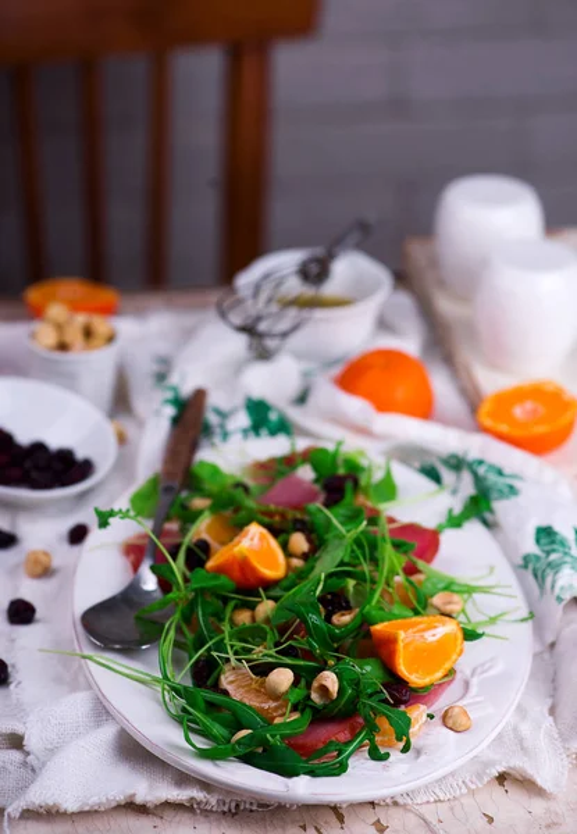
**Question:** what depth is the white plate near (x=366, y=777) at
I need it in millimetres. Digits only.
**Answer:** 927

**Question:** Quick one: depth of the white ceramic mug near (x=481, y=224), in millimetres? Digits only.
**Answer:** 1343

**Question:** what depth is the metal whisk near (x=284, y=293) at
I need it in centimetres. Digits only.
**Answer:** 134.2

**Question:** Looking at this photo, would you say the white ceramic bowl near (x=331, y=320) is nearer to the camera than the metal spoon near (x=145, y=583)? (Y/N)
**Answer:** N

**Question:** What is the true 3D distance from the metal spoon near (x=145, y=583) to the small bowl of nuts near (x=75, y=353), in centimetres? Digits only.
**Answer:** 24.3

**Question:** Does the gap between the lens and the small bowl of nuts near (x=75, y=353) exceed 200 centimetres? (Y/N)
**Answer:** N

